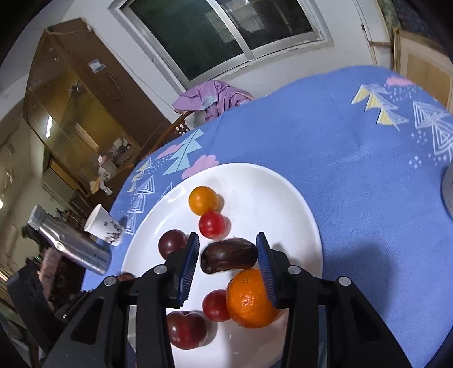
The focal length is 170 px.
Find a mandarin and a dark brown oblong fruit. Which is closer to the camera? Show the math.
Mandarin: at (249, 300), depth ≈ 9.4 cm
Dark brown oblong fruit: at (229, 256), depth ≈ 11.5 cm
Depths: 9.4 < 11.5
Closer: mandarin
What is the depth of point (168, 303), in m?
0.064
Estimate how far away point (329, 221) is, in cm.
14.5
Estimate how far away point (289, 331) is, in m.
0.044
